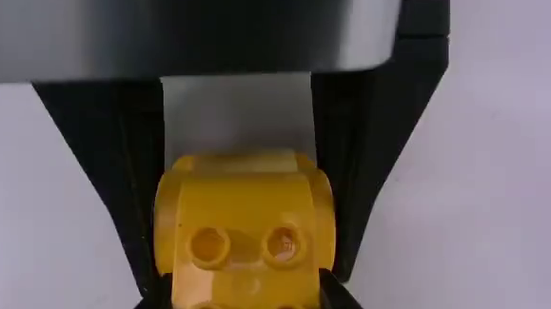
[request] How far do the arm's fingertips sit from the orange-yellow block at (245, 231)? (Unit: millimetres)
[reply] About 22 millimetres straight-line.
